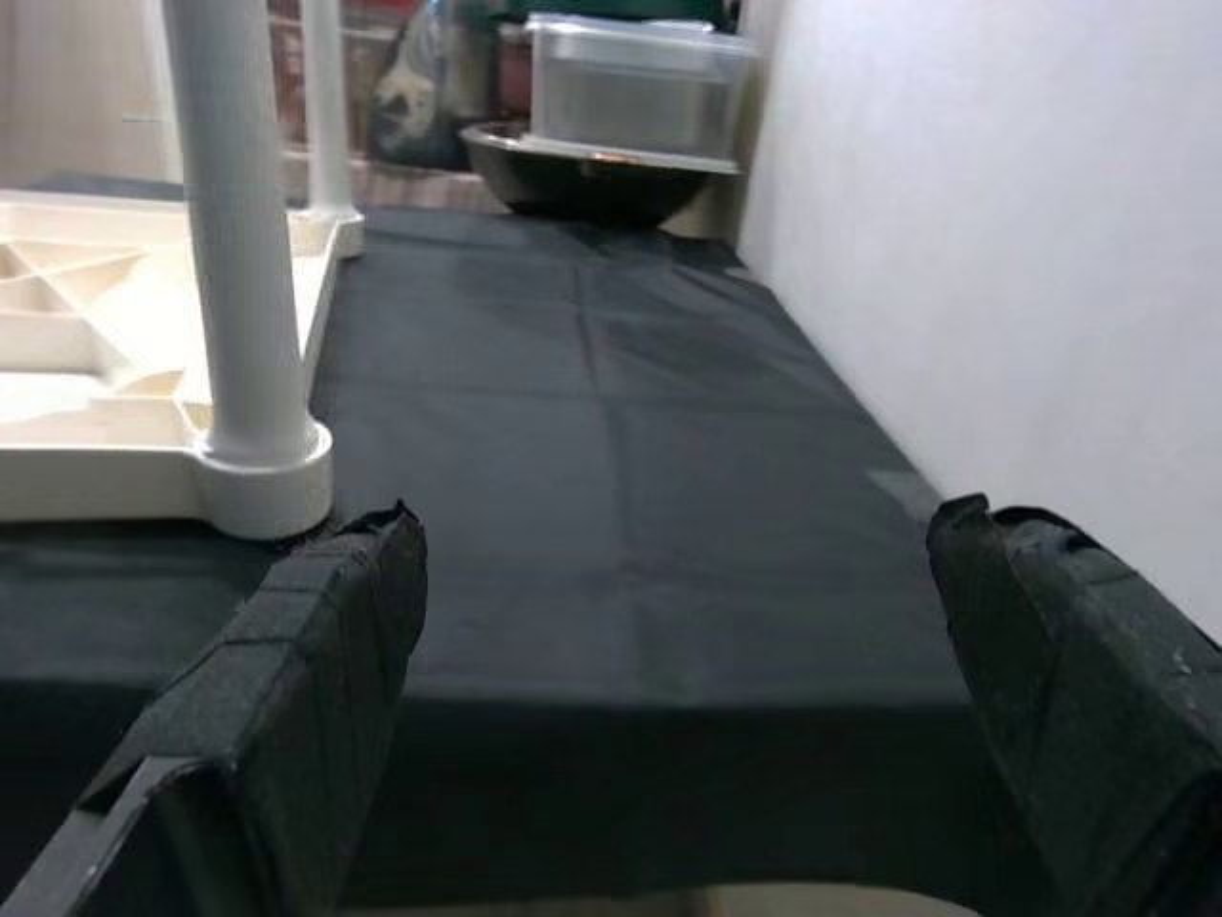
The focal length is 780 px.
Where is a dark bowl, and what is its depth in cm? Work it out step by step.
Position in the image: (646, 201)
Endpoints: (470, 156), (679, 210)
Span in the image = √((679 − 470)² + (210 − 156)²) = 216 px
True span ≈ 29.4 cm
Distance from the camera = focal length × true span / span in the image = 780 × 29.4 / 216 = 106.2 cm
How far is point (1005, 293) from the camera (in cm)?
45.0
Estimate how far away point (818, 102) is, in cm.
77.0
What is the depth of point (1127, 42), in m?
0.379
